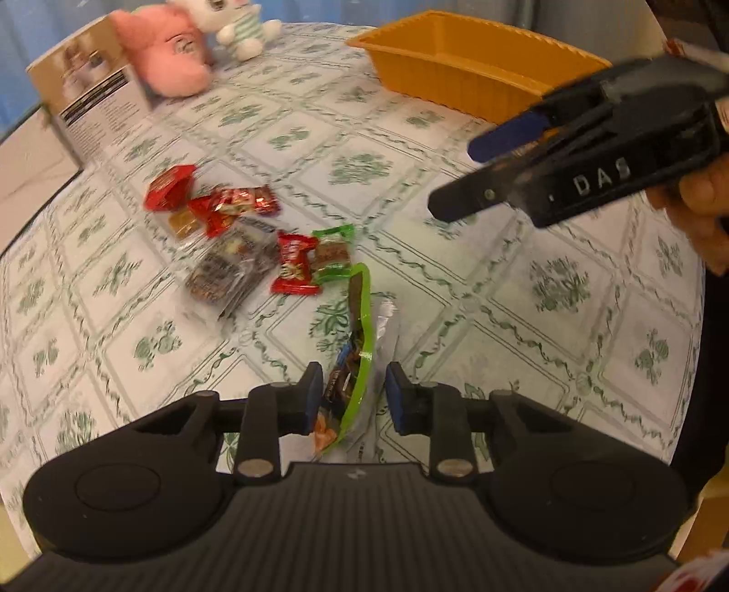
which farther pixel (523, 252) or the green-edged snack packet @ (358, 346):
pixel (523, 252)
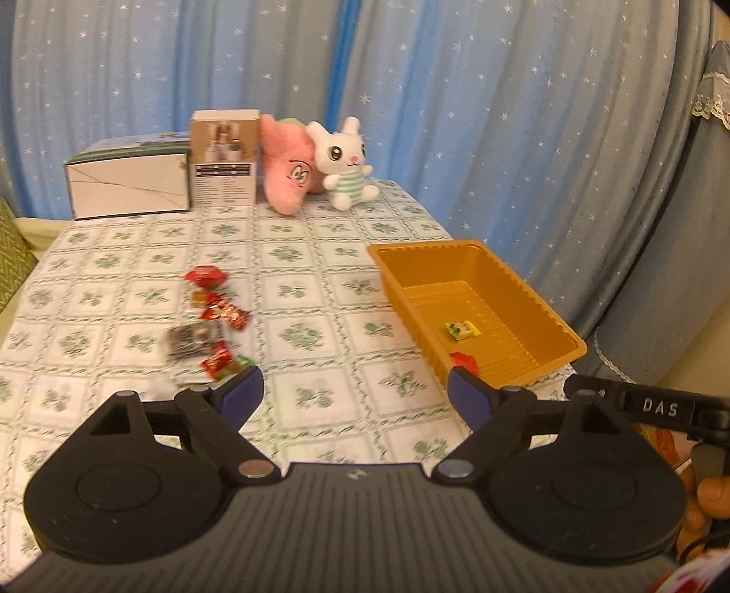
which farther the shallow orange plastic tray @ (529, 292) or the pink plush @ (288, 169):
the pink plush
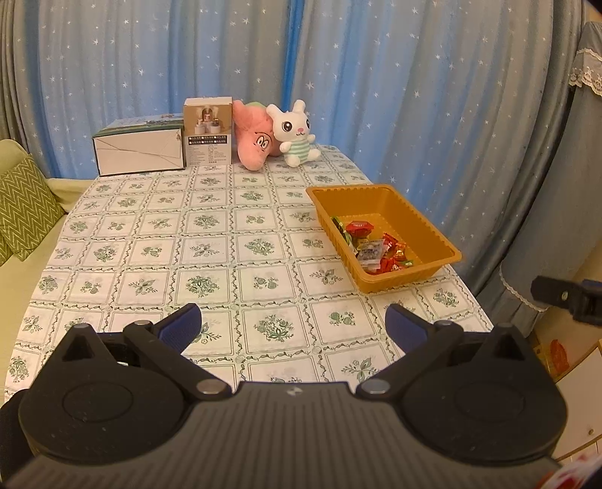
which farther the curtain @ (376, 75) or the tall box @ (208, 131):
the curtain
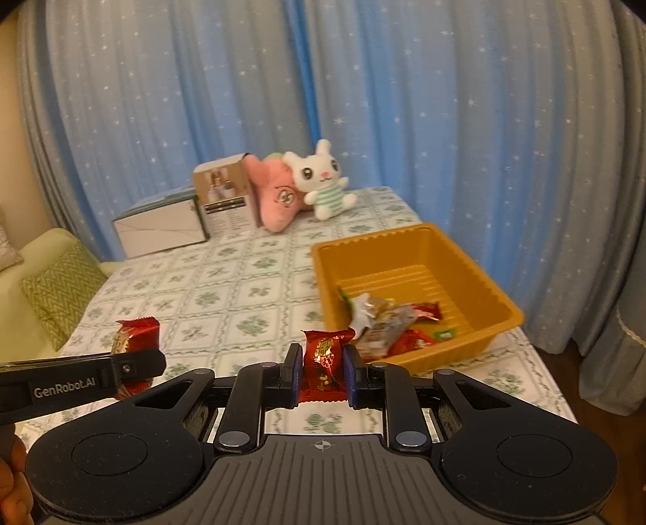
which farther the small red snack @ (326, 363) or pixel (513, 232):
pixel (513, 232)
